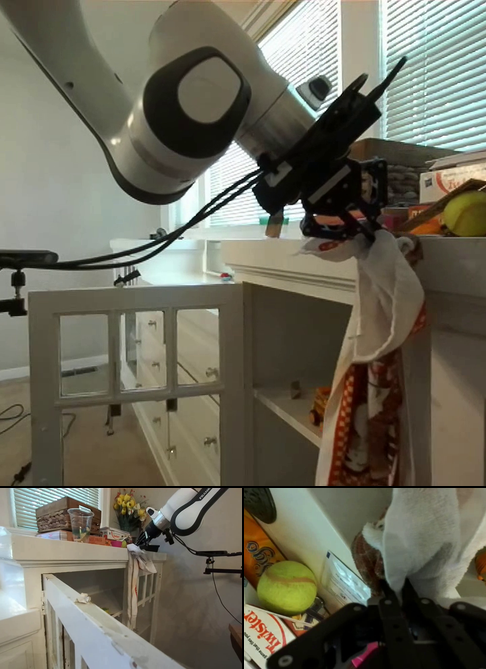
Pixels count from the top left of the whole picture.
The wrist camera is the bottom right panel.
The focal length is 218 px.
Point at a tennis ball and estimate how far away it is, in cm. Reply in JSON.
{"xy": [286, 587], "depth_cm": 21.7}
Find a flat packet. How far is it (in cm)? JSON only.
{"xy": [344, 581], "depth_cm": 20.3}
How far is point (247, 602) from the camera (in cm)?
24.5
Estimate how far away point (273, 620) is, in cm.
25.7
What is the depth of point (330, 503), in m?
0.17
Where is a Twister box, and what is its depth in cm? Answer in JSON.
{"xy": [253, 630], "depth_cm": 24.6}
